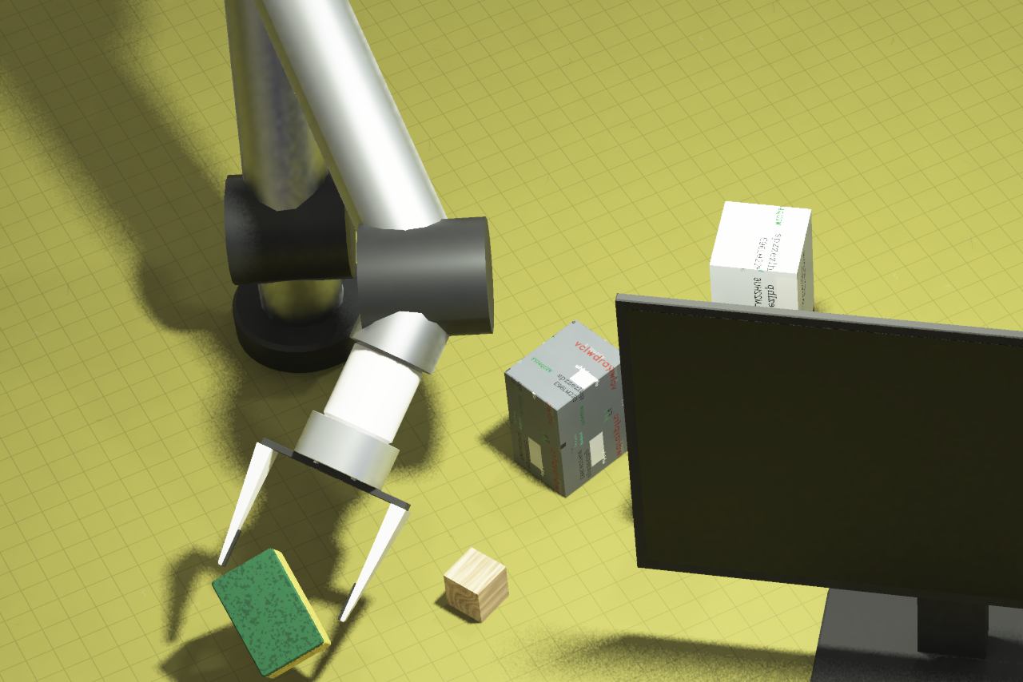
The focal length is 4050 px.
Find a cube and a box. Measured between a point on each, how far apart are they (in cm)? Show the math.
Cube: at (476, 584), depth ≈ 336.8 cm
Box: at (567, 408), depth ≈ 340.4 cm
Gap in the image plane ≈ 16.5 cm
Depth gap = 340.4 - 336.8 = 3.6 cm
Total distance = sqrt(gap in the image plane^2 + depth gap^2) = sqrt(16.5^2 + 3.6^2) = 16.9 cm
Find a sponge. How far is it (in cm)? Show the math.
Pixel: (271, 613)
Edges: (243, 564), (298, 662)
Size in the image = sqrt((298 - 243)^2 + (662 - 564)^2) = 112 px
Physical size ≈ 9.2 cm
Depth = focal length * physical size / size in the image = 4050 * 9.2 / 112 = 332.7 cm
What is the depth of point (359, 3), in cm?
393.4
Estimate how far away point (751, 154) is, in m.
3.748
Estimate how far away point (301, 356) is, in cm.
358.0
